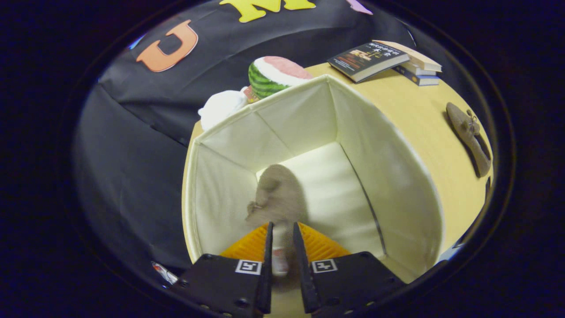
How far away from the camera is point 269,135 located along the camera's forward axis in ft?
0.630

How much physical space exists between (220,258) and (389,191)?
0.153 metres

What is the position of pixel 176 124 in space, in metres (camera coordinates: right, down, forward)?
(-0.603, -0.229, 0.575)

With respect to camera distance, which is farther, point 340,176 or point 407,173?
point 340,176

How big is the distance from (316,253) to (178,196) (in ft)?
2.919

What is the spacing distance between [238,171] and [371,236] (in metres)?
0.249

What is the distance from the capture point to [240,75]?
491mm

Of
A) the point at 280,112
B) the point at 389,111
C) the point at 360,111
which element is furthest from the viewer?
the point at 389,111

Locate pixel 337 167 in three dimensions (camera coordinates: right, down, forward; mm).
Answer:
(87, 12, 232)

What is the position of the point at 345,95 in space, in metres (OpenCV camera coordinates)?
(0.056, -0.072, 0.114)

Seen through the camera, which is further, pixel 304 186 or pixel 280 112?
pixel 304 186

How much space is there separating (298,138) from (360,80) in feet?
1.041

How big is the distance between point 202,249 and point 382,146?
197 millimetres

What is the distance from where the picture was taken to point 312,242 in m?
0.095

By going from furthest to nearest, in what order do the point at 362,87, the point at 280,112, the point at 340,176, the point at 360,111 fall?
the point at 362,87, the point at 340,176, the point at 280,112, the point at 360,111

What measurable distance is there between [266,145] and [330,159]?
11.5 centimetres

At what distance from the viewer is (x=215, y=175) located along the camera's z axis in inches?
6.87

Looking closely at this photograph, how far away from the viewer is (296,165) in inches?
10.29

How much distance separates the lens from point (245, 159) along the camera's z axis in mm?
229

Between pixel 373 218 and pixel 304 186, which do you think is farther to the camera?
pixel 304 186

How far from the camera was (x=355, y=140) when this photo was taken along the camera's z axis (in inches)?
6.13

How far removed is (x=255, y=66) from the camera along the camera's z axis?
279 millimetres

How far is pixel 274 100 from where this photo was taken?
0.140 m
